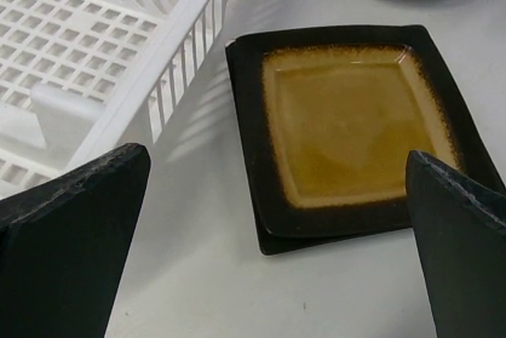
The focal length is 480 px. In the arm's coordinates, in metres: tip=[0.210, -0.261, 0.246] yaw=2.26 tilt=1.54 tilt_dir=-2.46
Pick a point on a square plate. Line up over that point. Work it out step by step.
Square plate: at (346, 121)
Going straight down, the gripper lands at: (239, 329)
Error right in the picture ~ 0.081 m
Error up in the picture ~ 0.168 m
Picture right, in the arm's axes = (cos(yaw), sin(yaw)) = (cos(2.26), sin(2.26)) = (-0.636, 0.772)
Picture up, in the arm's axes = (-sin(yaw), cos(yaw)) = (-0.772, -0.636)
Move = error right * picture right + error up * picture up = 0.081 * (-0.636, 0.772) + 0.168 * (-0.772, -0.636) = (-0.181, -0.044) m
New position = tip + move = (0.210, -0.261) + (-0.181, -0.044) = (0.029, -0.305) m
Length of the move = sqrt((-0.181)**2 + (-0.044)**2) = 0.186 m
Lined up already (within 0.02 m)? 0.186 >= 0.02, so no
